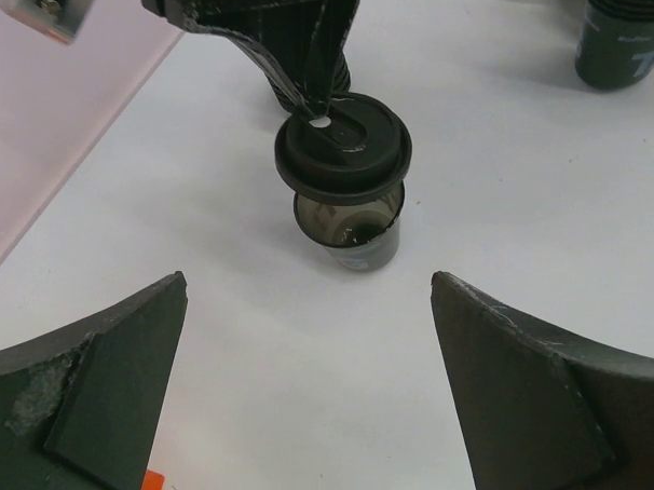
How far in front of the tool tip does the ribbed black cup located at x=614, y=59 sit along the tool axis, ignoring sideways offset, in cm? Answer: 27.8 centimetres
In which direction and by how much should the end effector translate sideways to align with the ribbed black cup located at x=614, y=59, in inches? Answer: 10.8 inches to the right
